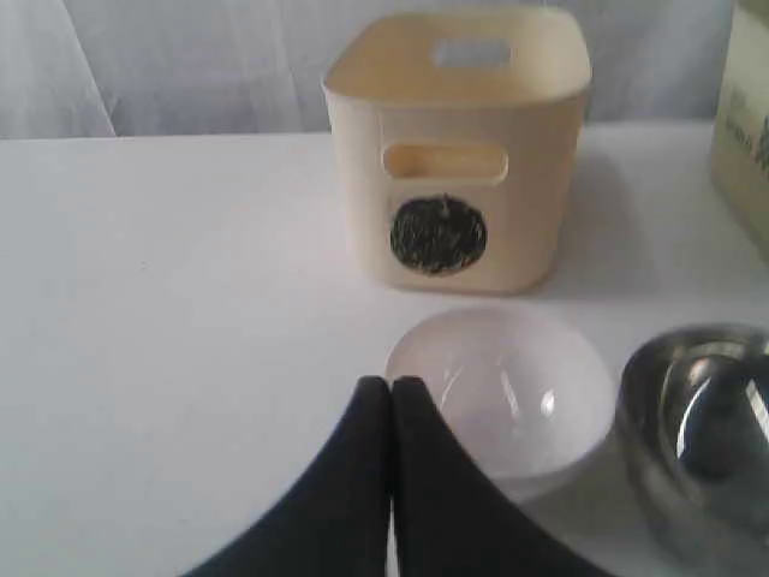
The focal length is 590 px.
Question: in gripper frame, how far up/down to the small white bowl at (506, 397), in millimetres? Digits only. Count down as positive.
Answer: 124

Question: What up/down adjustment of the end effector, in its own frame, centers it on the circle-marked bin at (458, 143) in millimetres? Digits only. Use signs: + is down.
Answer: -13

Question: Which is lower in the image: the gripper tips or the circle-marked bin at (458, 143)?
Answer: the gripper tips

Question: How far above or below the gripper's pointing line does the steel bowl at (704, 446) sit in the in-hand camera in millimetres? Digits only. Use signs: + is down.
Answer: 96

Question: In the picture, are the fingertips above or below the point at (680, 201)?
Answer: below

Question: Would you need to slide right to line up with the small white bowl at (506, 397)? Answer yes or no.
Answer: yes

